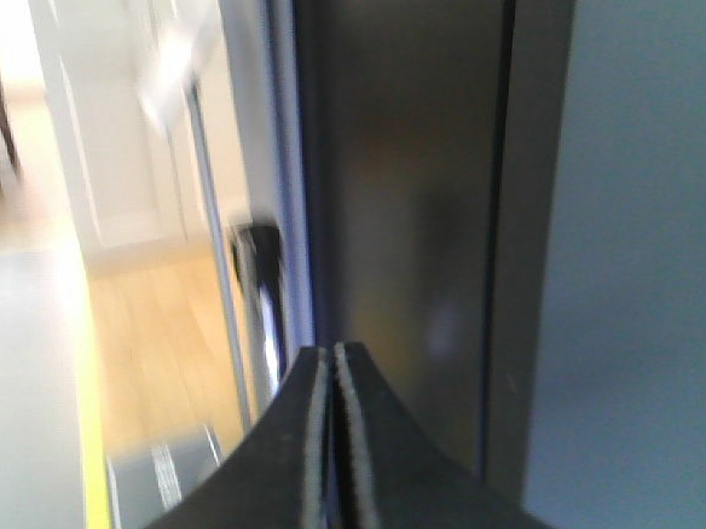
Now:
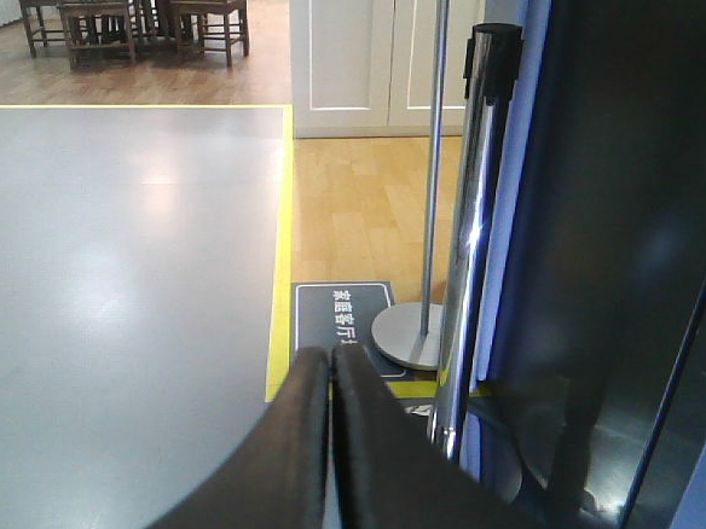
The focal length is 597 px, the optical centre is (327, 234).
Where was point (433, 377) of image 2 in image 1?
hidden
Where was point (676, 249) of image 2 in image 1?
[448, 421]
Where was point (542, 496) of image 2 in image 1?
out of view
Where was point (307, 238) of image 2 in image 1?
[115, 392]
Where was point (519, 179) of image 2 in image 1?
[311, 326]
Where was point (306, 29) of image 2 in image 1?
[79, 160]
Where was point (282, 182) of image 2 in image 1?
[78, 328]
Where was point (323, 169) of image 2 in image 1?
[123, 302]
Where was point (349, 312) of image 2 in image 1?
[174, 473]
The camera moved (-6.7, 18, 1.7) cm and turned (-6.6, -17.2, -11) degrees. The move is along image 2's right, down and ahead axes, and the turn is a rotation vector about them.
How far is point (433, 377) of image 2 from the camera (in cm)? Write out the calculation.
Same point in image 1: hidden, so can't triangulate
Depth by eye ≈ 146.5 cm
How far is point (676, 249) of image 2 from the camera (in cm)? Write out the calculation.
Same point in image 1: (448, 421)
Lens distortion: small
Corrected for the turn = (448, 421) rotated by (6.6, 17.2, 11) degrees = (608, 402)
Disparity in y = 402 - 249 = 153 px
Pixels from centre = 402 - 234 = 168 px
Depth = (focal length · move down - pixels from centre · move ahead) / disparity = (597 · 18 - 168 · 1.7) / 153 = (10746 - 285.6) / 153 = 10460.4 / 153 = 68.4 cm
